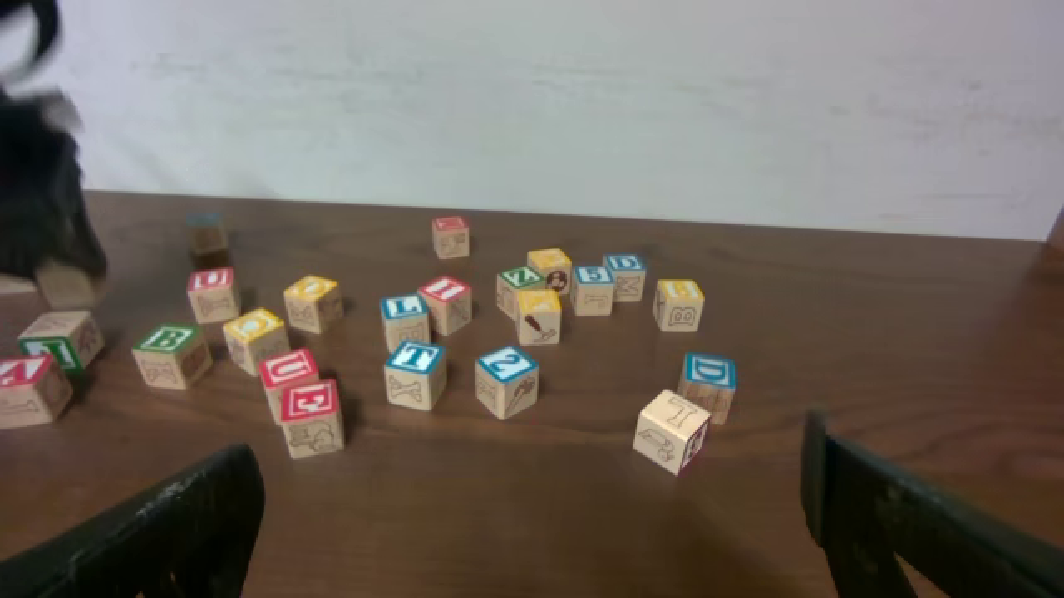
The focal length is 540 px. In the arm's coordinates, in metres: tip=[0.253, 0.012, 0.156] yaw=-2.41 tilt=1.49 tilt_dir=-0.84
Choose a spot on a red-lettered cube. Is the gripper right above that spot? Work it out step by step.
Red-lettered cube: at (290, 371)
Where the gripper would land: below the picture
Error right in the picture ≈ -0.144 m
Error up in the picture ≈ 0.193 m
Picture right, in the arm's axes = (cos(yaw), sin(yaw)) = (cos(-2.41), sin(-2.41)) = (-0.744, -0.668)
Picture up, in the arm's axes = (-sin(yaw), cos(yaw)) = (0.668, -0.744)
Move = error right × picture right + error up × picture up = -0.144 × (-0.744, -0.668) + 0.193 × (0.668, -0.744) = (0.236, -0.047) m
Target = tip + move = (0.253, 0.012) + (0.236, -0.047) = (0.489, -0.035) m
Length of the move = √(0.236² + (-0.047)²) = 0.241 m
Lined up (within 0.02 m)? 0.241 ≥ 0.02, so no
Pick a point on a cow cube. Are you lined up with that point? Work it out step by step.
Cow cube: at (35, 384)
Where the gripper would land: below the picture
Error right in the picture ≈ -0.286 m
Error up in the picture ≈ 0.176 m
Picture right, in the arm's axes = (cos(yaw), sin(yaw)) = (cos(-2.41), sin(-2.41)) = (-0.744, -0.668)
Picture up, in the arm's axes = (-sin(yaw), cos(yaw)) = (0.668, -0.744)
Move = error right × picture right + error up × picture up = -0.286 × (-0.744, -0.668) + 0.176 × (0.668, -0.744) = (0.330, 0.060) m
Target = tip + move = (0.253, 0.012) + (0.330, 0.060) = (0.583, 0.072) m
Length of the move = √(0.330² + 0.060²) = 0.335 m
Lined up (within 0.02 m)? 0.335 ≥ 0.02, so no
